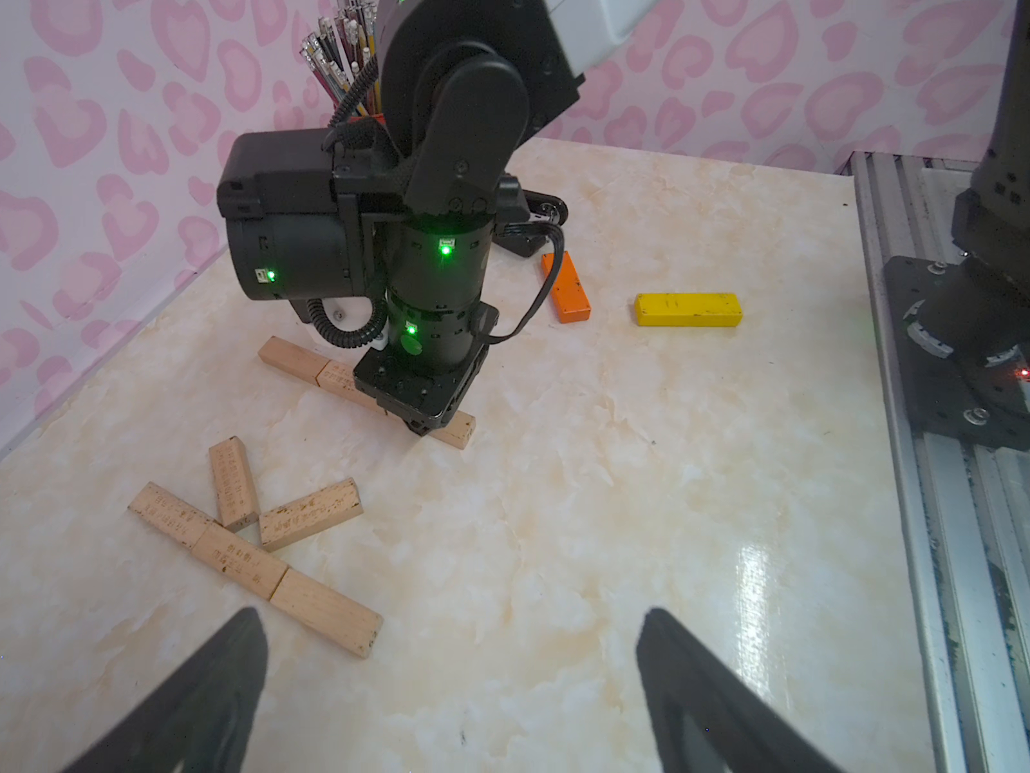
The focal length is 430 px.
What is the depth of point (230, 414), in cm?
40.7
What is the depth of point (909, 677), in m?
0.253
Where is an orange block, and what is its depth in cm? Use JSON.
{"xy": [569, 296], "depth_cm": 42.9}
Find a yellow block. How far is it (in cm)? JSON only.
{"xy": [664, 310], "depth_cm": 40.8}
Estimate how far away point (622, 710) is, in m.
0.256
